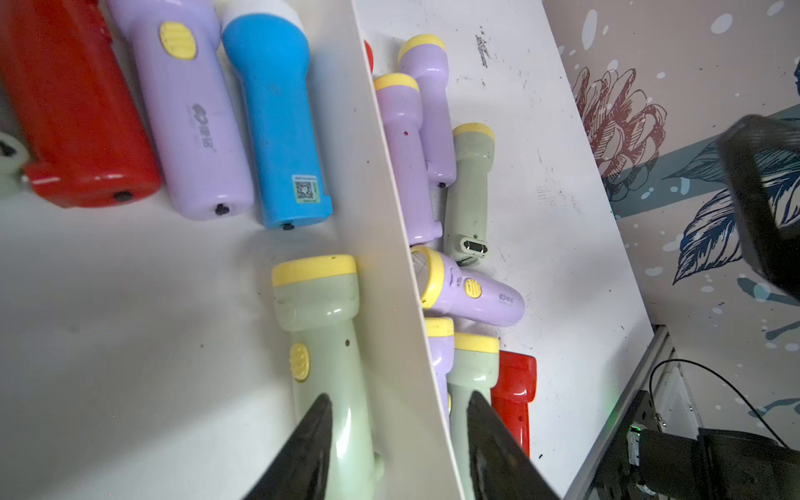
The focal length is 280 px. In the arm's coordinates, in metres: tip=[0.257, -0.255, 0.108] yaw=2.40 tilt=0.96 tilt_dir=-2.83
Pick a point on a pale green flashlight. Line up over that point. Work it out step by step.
Pale green flashlight: at (323, 329)
Spot straight below the gripper: (333, 385)
Gap right in the image ≈ -0.008 m
Gap up in the image ≈ 0.024 m
Image right, in the arm's axes = (cos(yaw), sin(yaw)) = (cos(2.40), sin(2.40)) = (-0.737, 0.675)
Image up, in the arm's axes = (-sin(yaw), cos(yaw)) = (-0.675, -0.737)
Move = gap right × image right + gap up × image up = -0.008 × (-0.737, 0.675) + 0.024 × (-0.675, -0.737) = (-0.010, -0.023) m
New position = tip + move = (0.257, -0.255) + (-0.010, -0.023) = (0.247, -0.278) m
Length of the move = √((-0.010)² + (-0.023)²) = 0.025 m
Lined up already (within 0.02 m)? 0.025 ≥ 0.02, so no
